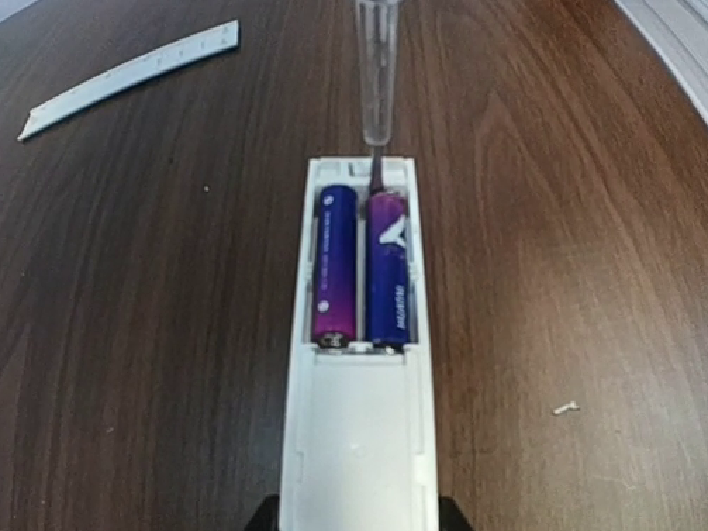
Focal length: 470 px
Of the flat white cover strip seen at [130, 79] and the spot at [144, 438], the one nearer the lens is the spot at [144, 438].
Looking through the camera, the white remote control seen at [358, 471] is about 0.082 meters away.
From the viewpoint of this photo, the spot at [262, 311] is 0.138 meters away.
Along the camera's viewing axis, the spot at [593, 296] is 0.119 meters out.
The distance between the lens and the spot at [576, 169] is 0.143 meters.
